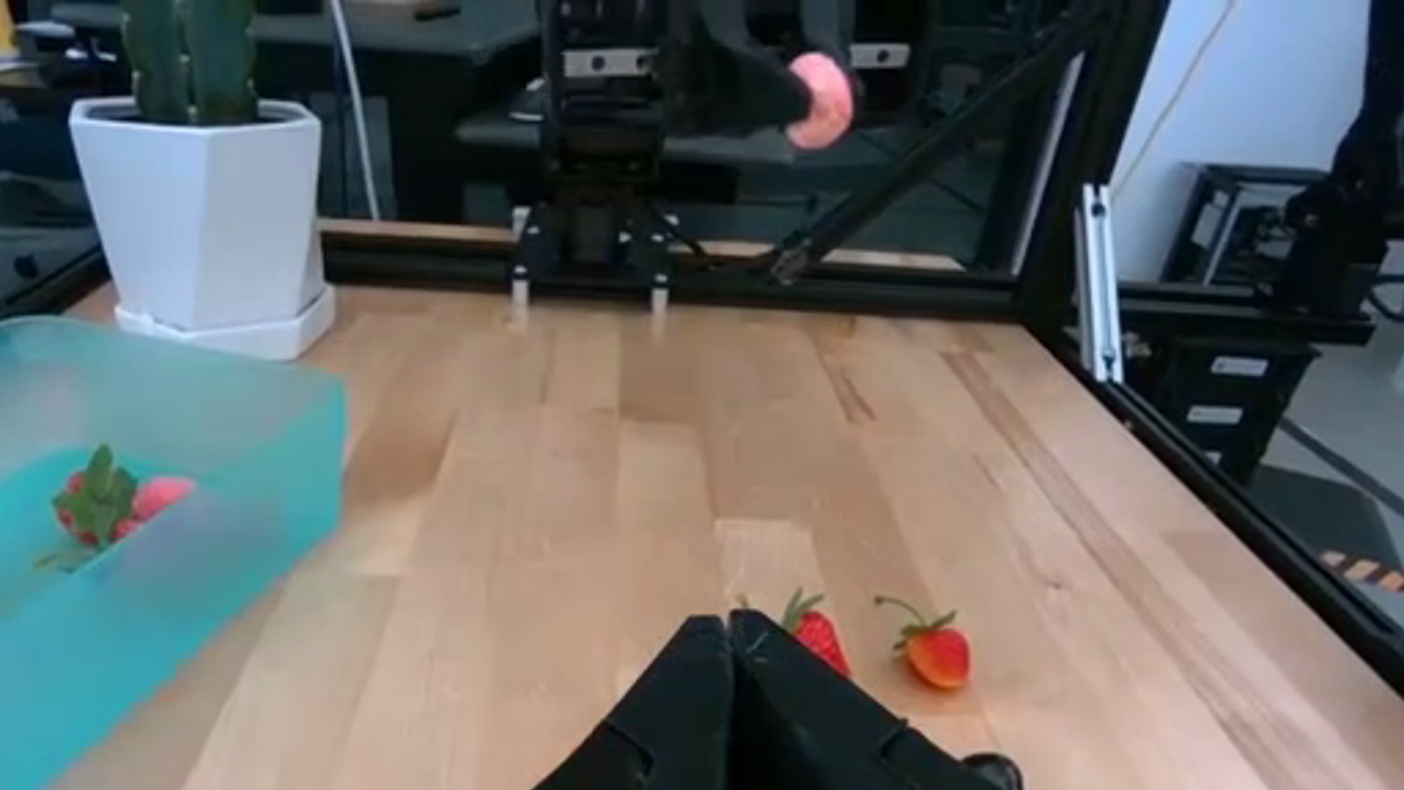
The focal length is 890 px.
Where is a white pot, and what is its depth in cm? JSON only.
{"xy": [201, 190], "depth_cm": 49.4}
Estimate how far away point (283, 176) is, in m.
0.523
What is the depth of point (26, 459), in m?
0.440
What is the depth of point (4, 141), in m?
3.139
